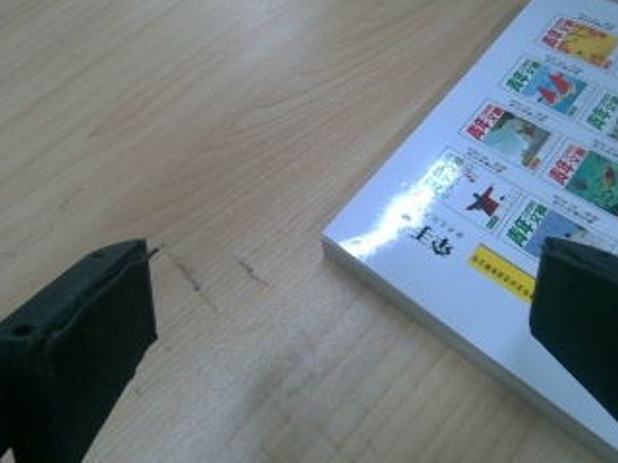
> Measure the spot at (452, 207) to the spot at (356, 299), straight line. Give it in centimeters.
I get 5.2 cm.
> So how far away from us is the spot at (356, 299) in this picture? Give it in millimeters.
The camera is 169 mm from the spot at (356, 299).
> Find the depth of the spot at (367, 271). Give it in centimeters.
15.7 cm.
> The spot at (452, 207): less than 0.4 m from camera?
yes
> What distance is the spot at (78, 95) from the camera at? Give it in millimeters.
Maybe 228 mm.
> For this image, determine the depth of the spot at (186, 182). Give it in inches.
It's roughly 7.8 in from the lens.
